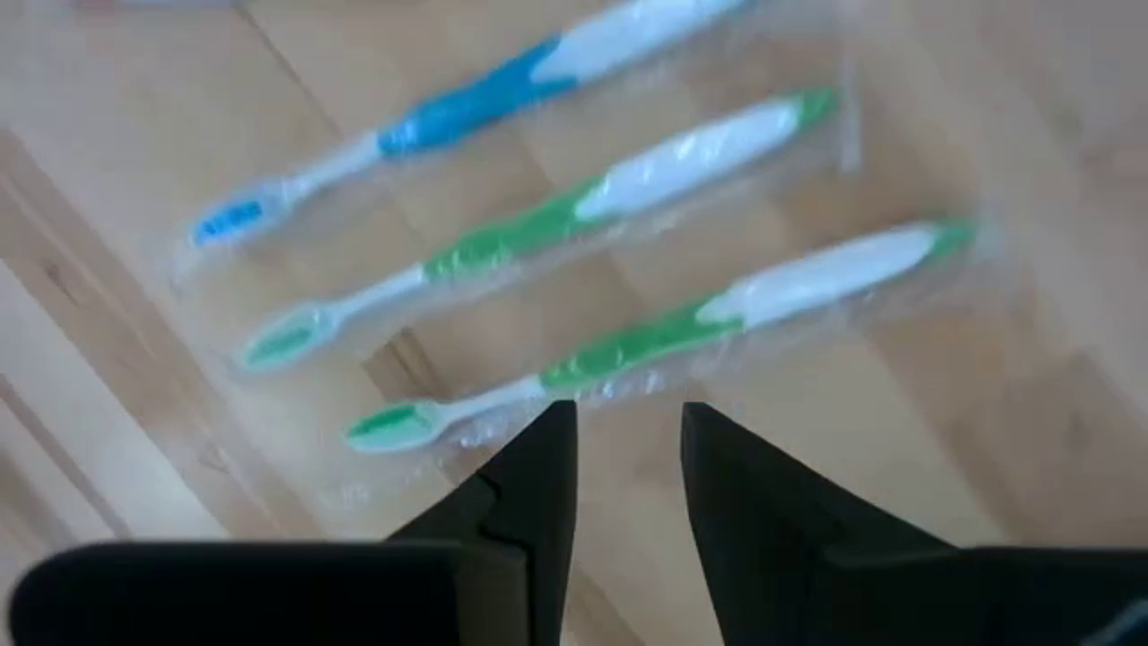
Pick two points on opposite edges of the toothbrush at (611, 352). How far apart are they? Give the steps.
Actual span ~ 19.5 cm
Endpoints: (351, 446), (972, 224)
Span in the image = sqrt((972 - 351)**2 + (446 - 224)**2) = 659 px
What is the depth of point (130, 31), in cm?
18.0
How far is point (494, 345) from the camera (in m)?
0.18
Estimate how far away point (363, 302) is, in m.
0.18
